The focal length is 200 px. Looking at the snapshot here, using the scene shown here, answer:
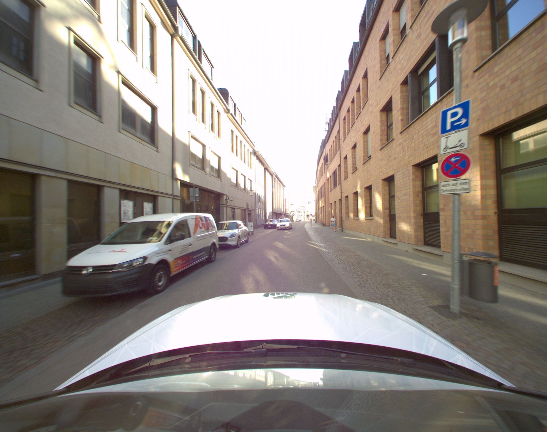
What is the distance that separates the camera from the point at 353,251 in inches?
358

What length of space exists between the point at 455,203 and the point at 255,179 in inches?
1078

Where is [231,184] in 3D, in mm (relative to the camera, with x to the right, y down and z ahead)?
(-4807, -3139, 21328)

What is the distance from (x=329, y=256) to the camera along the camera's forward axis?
25.6 feet

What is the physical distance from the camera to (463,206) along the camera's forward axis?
568 cm

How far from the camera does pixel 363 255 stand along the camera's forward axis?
8.03 m

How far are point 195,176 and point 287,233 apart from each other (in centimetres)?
925

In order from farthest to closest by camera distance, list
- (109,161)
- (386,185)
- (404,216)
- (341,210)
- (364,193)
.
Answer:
1. (341,210)
2. (364,193)
3. (386,185)
4. (404,216)
5. (109,161)

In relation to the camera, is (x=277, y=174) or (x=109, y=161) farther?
(x=277, y=174)

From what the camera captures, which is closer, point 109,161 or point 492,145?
point 492,145

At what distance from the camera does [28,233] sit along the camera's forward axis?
526 centimetres

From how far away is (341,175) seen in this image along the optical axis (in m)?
21.0

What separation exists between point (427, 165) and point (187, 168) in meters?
12.5

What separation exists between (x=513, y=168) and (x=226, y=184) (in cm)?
1836

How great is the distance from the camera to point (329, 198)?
29.6 meters

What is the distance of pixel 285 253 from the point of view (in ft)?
27.7

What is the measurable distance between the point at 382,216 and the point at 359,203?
174 inches

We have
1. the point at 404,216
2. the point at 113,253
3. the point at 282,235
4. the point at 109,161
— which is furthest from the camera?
the point at 282,235

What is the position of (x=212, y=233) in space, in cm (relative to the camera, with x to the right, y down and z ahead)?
(-238, 69, 755)

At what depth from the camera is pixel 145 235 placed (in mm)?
6196

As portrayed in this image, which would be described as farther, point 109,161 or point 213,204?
point 213,204

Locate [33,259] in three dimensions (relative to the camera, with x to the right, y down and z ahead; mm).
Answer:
(-6213, 1135, 5219)

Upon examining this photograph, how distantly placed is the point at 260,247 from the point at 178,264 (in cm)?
534
